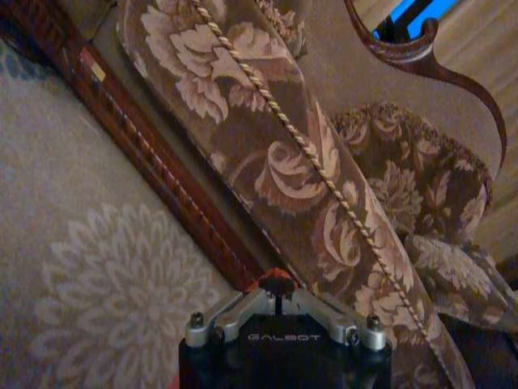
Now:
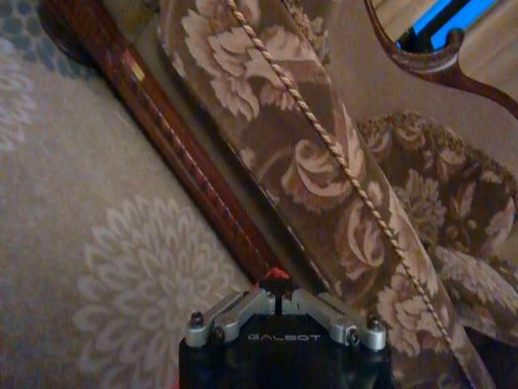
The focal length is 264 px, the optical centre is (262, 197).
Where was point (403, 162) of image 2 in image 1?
[380, 153]
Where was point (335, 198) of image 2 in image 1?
[310, 199]
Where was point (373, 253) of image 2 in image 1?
[350, 253]
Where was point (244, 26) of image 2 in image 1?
[208, 23]
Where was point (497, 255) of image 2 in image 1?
[470, 240]
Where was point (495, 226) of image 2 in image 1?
[468, 213]
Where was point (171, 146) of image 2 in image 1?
[140, 149]
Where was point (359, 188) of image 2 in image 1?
[334, 189]
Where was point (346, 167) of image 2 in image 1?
[320, 168]
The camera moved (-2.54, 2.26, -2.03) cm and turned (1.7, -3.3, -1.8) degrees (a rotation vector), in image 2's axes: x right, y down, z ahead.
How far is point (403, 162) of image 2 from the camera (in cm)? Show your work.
Match in image 1: (380, 153)
Lens distortion: small, but non-square pixels can throw off triangulation
Depth ~ 112.8 cm
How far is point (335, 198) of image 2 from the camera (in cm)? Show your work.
Match in image 1: (310, 199)
Lens distortion: small
With the camera's turn undone = (310, 199) rotated by (-1.7, 3.3, 1.8) degrees = (326, 209)
Disparity in y = 209 - 198 = 11 px
Pixels from centre = 209 - 197 = 12 px
Depth = (focal length * move down - pixels from centre * move ahead) / disparity = (264 * 2.26 - 12 * (-2.03)) / 11 = (596.64 - (-24.36)) / 11 = 621 / 11 = 56.5 cm
